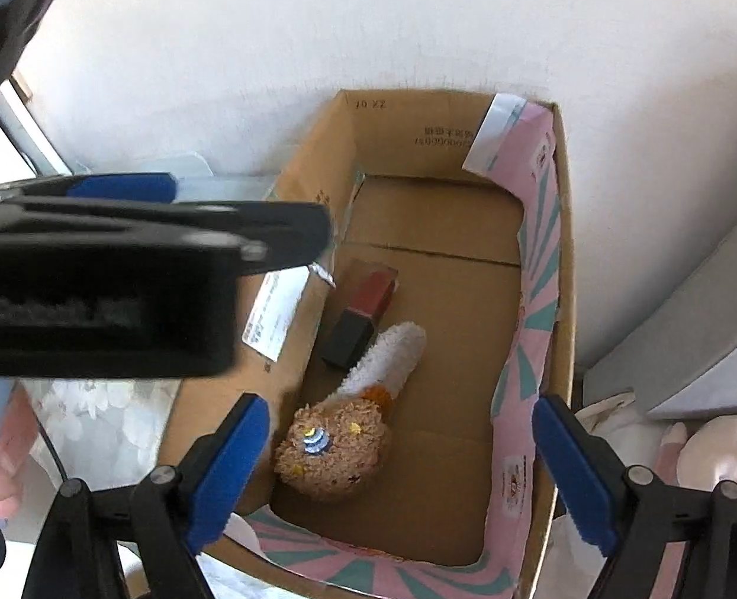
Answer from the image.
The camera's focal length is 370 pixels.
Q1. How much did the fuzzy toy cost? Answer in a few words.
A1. Can't tell from the photo.

Q2. depth from camera for the spot at x=422, y=319
A2. 238 mm

Q3. Between the spot at x=292, y=569 and the lipstick at x=362, y=319, what's closest to the camera?
A3. The spot at x=292, y=569

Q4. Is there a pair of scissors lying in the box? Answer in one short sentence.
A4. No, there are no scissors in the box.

Q5. Am I right that the fuzzy brown plush toy at x=338, y=447 is closer to the camera than the cardboard box at x=566, y=276, or not? Return a boolean.
A5. False

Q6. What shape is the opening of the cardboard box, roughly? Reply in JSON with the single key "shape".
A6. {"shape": "rectangular"}

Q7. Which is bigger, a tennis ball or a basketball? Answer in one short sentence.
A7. A basketball is bigger than a tennis ball.

